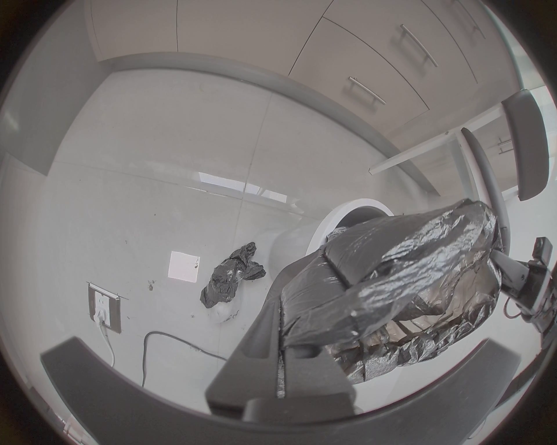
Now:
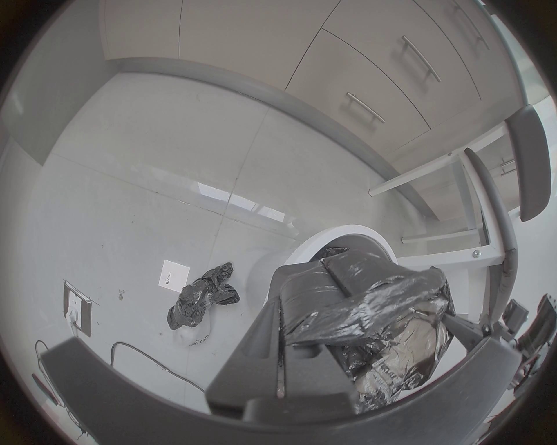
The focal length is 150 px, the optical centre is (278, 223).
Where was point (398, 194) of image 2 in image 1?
[399, 170]
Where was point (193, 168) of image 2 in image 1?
[207, 158]
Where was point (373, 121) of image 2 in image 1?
[374, 103]
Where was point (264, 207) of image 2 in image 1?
[277, 189]
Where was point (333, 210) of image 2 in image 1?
[340, 188]
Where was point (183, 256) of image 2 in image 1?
[208, 240]
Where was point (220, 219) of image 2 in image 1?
[240, 203]
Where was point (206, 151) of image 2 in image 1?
[217, 141]
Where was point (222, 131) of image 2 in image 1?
[229, 120]
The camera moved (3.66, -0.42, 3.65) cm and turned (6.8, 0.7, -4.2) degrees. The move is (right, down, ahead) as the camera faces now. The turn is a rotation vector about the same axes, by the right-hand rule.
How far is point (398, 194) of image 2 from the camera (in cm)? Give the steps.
Match in image 1: (399, 170)
Lens distortion: too large to triangulate
Estimated depth ≈ 70.3 cm
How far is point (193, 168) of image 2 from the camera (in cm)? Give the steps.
Match in image 1: (207, 158)
Lens distortion: too large to triangulate
Estimated depth ≈ 34.5 cm
